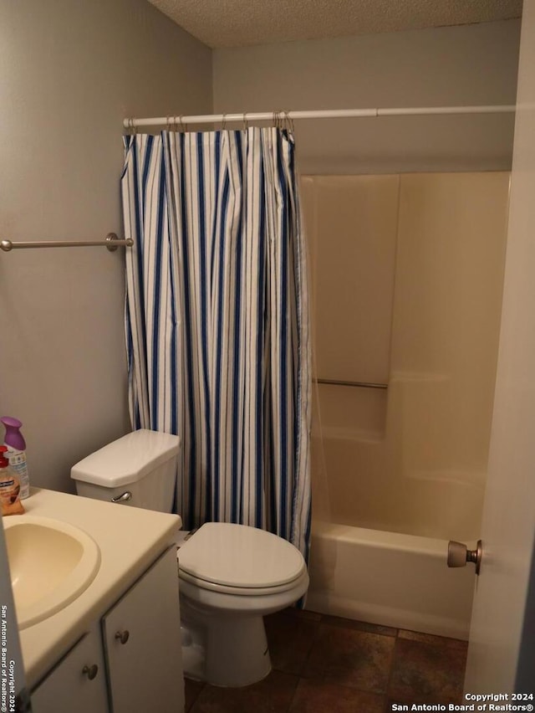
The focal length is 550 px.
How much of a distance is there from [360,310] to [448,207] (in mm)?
629

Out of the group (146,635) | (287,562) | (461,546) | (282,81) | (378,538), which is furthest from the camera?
(282,81)

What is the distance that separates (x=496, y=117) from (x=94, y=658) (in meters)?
2.48

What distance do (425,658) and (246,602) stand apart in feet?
2.72

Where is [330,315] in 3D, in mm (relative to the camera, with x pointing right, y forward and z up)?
(322, 2814, 211)

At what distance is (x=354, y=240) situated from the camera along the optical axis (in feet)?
8.89

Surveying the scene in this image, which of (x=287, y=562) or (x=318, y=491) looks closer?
(x=287, y=562)

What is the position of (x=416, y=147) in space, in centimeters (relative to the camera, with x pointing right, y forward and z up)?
(68, 252, 95)

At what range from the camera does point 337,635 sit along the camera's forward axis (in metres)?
2.14

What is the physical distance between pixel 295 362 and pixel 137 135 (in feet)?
3.22

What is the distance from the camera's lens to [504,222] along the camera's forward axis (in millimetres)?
2496

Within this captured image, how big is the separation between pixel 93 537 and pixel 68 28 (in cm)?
148

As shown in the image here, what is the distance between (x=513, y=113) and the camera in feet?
7.47

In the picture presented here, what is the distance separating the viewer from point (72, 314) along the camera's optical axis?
178 cm

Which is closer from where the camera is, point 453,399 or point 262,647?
point 262,647

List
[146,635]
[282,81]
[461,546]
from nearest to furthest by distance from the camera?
[461,546]
[146,635]
[282,81]

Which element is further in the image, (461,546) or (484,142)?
(484,142)

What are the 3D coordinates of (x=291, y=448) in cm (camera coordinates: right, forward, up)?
(9, 205, -34)

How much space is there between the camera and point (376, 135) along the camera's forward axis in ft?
8.36

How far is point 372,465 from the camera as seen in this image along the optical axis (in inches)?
112

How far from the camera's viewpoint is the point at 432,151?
2.50m

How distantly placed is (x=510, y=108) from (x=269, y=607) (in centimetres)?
175

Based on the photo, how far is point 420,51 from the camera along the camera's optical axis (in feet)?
7.88
